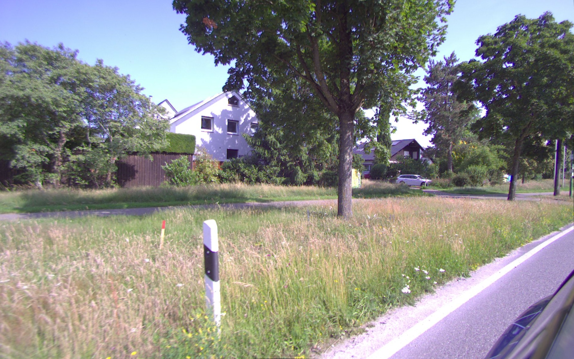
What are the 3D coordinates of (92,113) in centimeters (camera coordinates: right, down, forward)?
(-1110, -351, 1728)

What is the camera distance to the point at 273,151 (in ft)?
69.1

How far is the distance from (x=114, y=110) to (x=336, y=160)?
51.6 ft

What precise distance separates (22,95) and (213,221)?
11030mm

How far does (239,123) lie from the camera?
95.9 ft

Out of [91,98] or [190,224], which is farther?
[91,98]

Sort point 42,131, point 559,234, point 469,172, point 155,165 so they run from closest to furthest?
1. point 559,234
2. point 42,131
3. point 155,165
4. point 469,172

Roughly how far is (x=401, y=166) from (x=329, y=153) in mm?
35307

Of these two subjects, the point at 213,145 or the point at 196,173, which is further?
the point at 213,145

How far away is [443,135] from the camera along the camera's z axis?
35.4m

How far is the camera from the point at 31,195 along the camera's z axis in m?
11.2

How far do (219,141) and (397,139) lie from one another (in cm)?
4093

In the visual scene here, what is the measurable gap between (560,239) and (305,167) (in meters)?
15.6

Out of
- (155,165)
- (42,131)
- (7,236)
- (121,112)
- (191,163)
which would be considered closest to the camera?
(7,236)

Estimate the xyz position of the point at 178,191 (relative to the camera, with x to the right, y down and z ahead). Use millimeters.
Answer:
(-4914, 681, 13925)

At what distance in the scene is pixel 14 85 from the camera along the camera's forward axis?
12236 millimetres

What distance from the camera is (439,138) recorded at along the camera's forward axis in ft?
127

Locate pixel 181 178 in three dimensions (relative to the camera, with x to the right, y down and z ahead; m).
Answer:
(-6.12, 0.14, 17.82)

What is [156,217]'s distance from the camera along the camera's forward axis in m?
7.53

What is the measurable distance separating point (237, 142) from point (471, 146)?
28.9 meters

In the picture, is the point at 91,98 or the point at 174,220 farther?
the point at 91,98

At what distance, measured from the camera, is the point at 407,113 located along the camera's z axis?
715cm

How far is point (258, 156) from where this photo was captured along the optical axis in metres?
23.1
